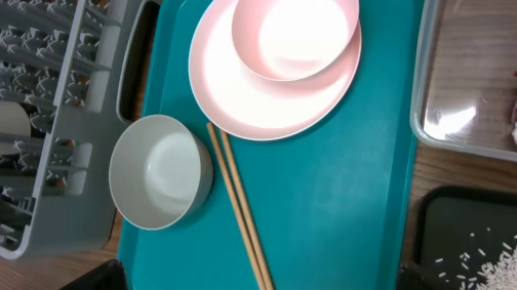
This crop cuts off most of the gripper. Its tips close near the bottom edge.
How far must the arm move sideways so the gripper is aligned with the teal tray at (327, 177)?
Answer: right: 0.065 m
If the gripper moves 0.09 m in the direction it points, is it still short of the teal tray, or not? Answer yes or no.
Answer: yes
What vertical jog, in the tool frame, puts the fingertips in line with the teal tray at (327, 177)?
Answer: down: 0.083 m
